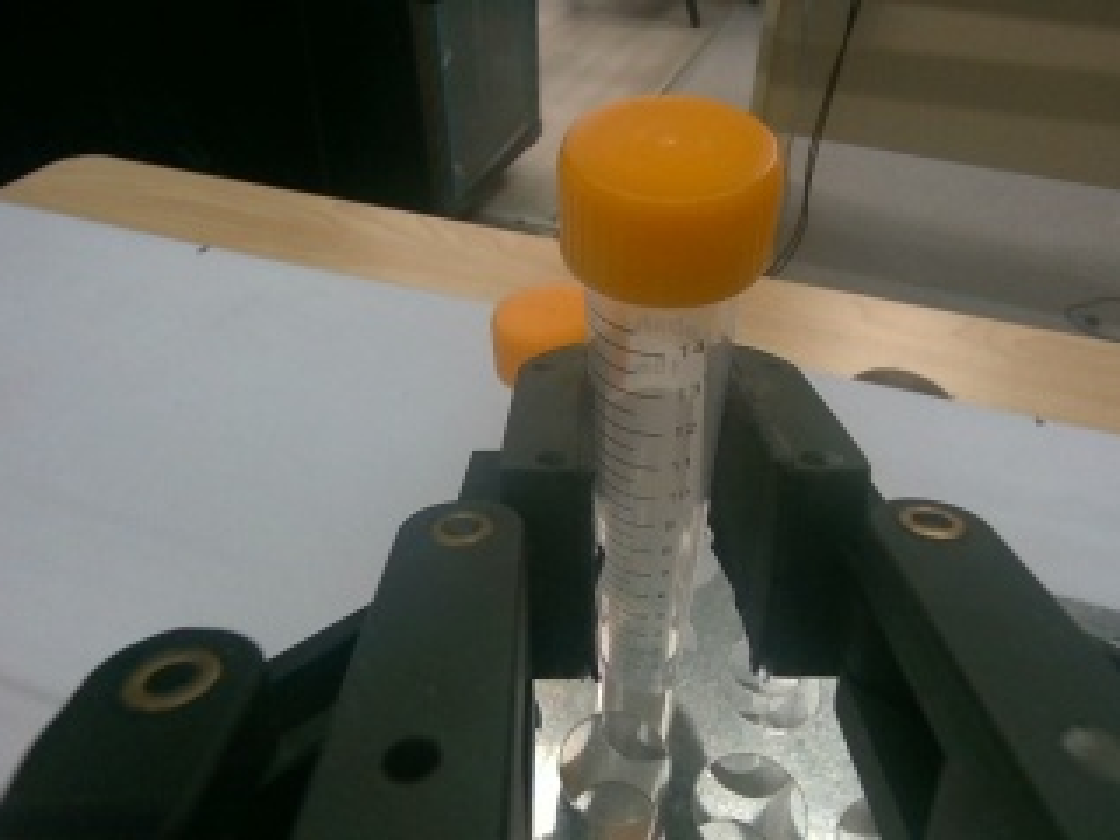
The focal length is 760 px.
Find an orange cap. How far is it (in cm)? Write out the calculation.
Location: (666, 166)
Edge pixels: (561, 201), (778, 201)
Size in pixels = 778 - 561 = 217 px
Actual size: about 1.9 cm
Depth = focal length * actual size / size in pixels = 760 * 1.9 / 217 = 6.7 cm
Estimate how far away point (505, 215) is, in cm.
179.3
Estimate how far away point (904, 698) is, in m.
0.070
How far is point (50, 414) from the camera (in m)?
0.296
